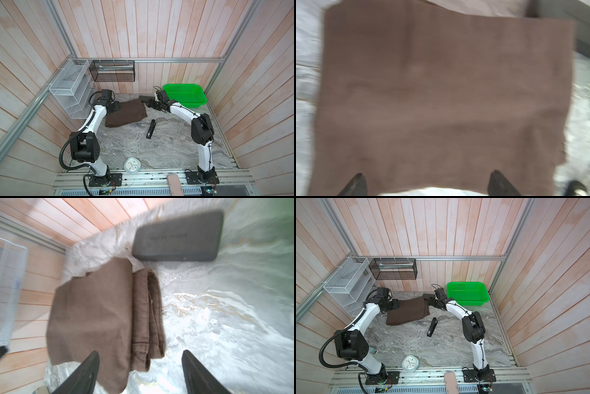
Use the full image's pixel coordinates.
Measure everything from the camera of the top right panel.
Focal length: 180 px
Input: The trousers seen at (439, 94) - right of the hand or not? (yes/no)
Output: Yes.
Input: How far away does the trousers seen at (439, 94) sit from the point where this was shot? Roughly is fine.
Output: 24 cm.
